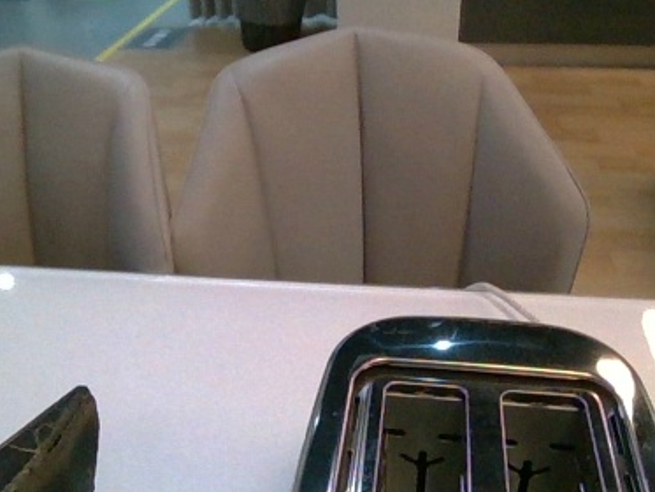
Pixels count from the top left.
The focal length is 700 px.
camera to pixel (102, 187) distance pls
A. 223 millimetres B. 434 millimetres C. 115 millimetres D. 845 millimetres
D

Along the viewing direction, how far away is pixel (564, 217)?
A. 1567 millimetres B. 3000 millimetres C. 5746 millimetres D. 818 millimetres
D

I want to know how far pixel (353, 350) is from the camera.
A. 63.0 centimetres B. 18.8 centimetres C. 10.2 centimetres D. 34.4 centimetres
D

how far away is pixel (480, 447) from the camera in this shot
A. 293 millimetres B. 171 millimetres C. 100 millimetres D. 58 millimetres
A

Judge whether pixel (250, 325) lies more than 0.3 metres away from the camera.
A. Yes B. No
A

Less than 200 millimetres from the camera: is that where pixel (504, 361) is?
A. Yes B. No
B

